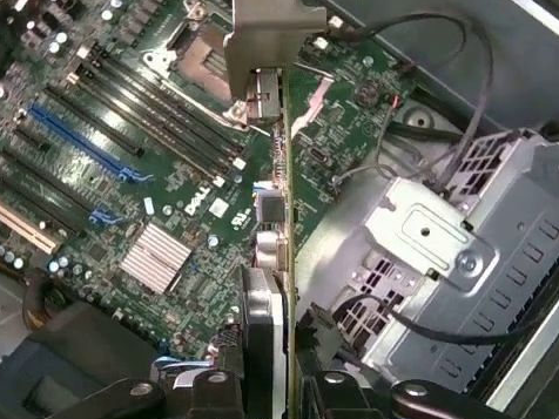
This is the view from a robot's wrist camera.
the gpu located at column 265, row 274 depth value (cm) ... 15
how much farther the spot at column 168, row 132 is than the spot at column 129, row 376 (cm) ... 8
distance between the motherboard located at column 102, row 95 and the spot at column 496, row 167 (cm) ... 30
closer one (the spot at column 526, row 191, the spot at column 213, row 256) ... spot at column 526, row 191
